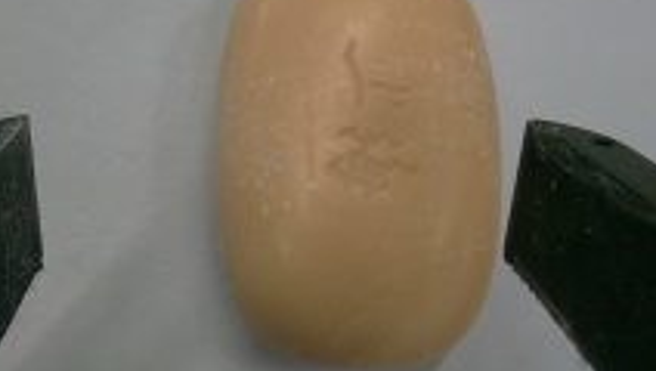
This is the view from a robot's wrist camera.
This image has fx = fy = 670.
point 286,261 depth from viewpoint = 0.128 m
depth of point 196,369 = 0.140 m
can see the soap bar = Y
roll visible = N
